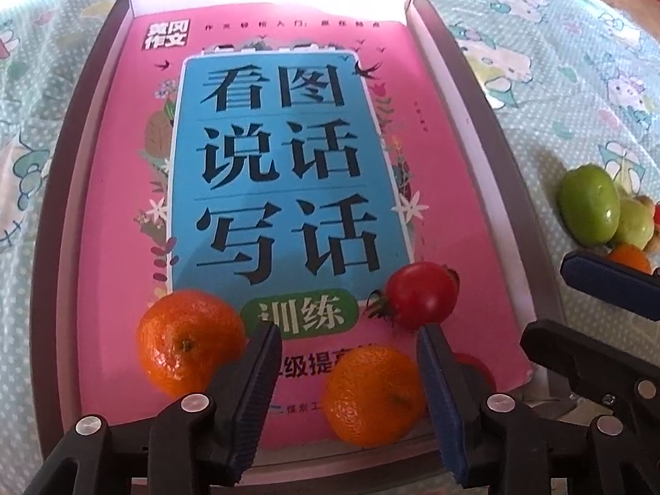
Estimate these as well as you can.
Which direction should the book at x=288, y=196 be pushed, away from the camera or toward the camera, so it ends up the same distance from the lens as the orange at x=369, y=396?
toward the camera
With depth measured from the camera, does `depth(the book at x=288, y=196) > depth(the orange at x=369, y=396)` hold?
yes
